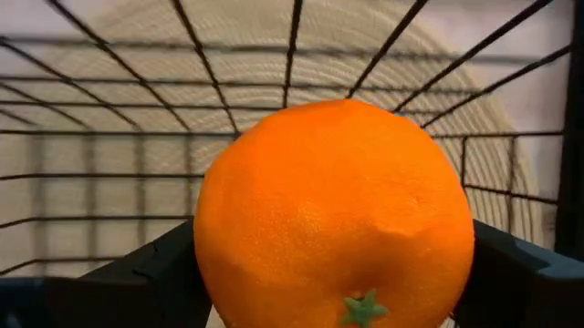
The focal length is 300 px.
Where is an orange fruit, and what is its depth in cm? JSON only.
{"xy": [333, 222], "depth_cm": 6.1}
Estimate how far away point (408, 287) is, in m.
0.06
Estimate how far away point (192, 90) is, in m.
0.18
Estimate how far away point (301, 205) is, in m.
0.06
